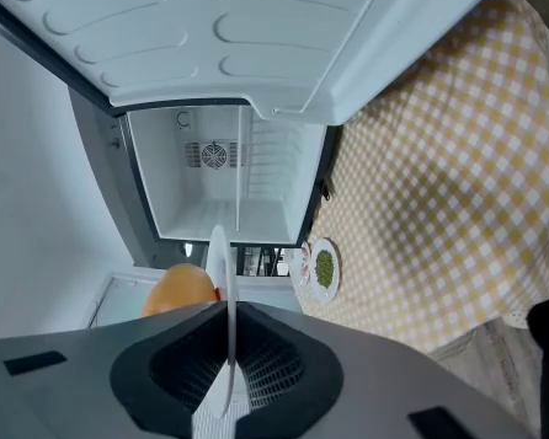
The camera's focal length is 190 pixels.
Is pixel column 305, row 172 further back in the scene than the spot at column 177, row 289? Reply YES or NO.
YES
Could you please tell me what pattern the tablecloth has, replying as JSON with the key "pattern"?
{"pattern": "checkered"}
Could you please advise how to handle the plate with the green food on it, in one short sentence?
Keep the plate level and lift it gently so the green food doesn't spill.
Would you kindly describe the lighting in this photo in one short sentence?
The scene is lit well enough to see clearly, with soft shadows on the cloth.
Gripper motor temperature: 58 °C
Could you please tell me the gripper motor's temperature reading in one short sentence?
The gripper motor temperature reads 58 °C.
